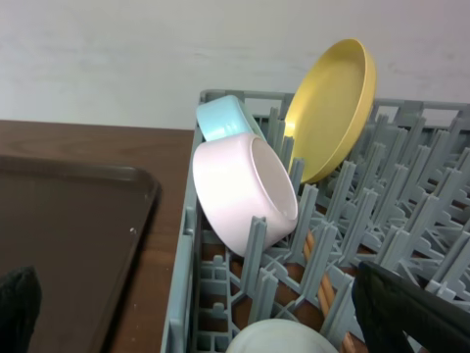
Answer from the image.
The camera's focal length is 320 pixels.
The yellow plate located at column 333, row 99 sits 38.0 cm from the gripper's fingertips.
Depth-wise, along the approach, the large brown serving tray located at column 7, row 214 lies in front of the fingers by 25.1 cm.
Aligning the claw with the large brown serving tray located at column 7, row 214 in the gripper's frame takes 22.0 cm to the left and 12.8 cm down.
